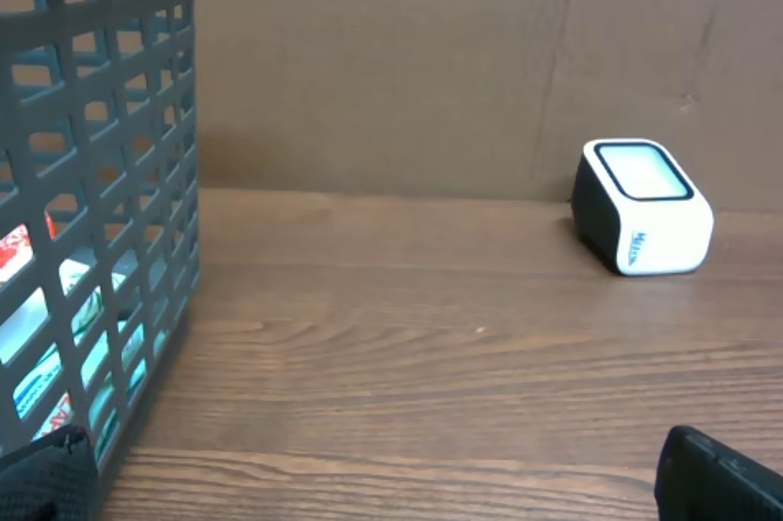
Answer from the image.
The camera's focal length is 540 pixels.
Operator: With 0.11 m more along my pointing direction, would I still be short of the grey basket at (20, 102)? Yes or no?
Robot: no
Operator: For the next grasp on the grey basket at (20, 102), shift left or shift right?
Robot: left
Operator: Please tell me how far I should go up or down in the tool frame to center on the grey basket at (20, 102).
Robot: up: 0.048 m
